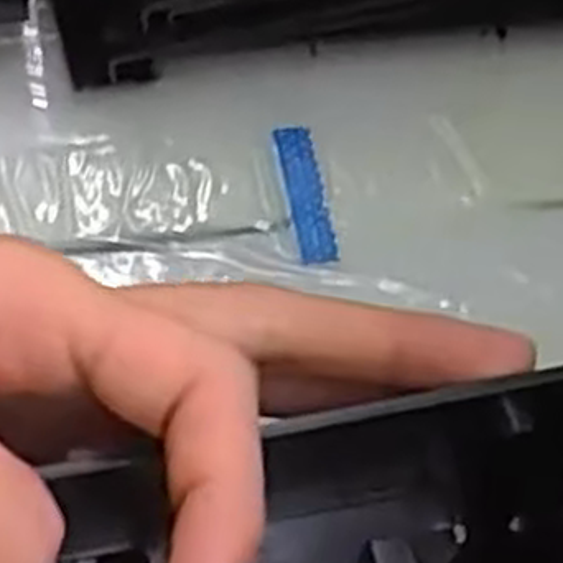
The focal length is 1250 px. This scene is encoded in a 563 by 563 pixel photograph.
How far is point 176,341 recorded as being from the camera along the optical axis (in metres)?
0.202

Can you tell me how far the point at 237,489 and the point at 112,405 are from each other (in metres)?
0.027

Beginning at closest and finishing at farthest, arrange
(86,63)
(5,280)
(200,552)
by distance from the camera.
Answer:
(200,552) → (5,280) → (86,63)

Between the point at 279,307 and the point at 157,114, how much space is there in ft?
0.613

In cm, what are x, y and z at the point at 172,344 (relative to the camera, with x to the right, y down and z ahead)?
(-1.8, 1.0, 20.1)

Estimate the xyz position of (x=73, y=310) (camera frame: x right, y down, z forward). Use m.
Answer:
(-0.034, 0.005, 0.202)

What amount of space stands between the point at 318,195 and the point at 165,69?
64 mm

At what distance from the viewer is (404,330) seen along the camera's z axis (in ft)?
0.747

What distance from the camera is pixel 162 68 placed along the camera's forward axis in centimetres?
39.7

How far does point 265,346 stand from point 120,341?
0.035 m

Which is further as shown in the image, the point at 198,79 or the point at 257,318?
the point at 198,79

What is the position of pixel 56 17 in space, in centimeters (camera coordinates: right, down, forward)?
(-7.1, -8.4, 38.8)

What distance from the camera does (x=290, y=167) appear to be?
0.396 m

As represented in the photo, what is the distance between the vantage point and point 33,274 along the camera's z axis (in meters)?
0.207

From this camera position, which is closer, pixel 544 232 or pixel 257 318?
pixel 257 318

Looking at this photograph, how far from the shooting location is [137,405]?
20.2 cm

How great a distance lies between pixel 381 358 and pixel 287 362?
0.017 metres

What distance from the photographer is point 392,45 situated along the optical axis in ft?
1.341

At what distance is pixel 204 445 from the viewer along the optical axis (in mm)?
193

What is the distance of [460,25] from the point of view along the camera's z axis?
41.2cm

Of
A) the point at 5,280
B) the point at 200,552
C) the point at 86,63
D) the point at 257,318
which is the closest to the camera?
the point at 200,552

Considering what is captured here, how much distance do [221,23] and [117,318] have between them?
205mm
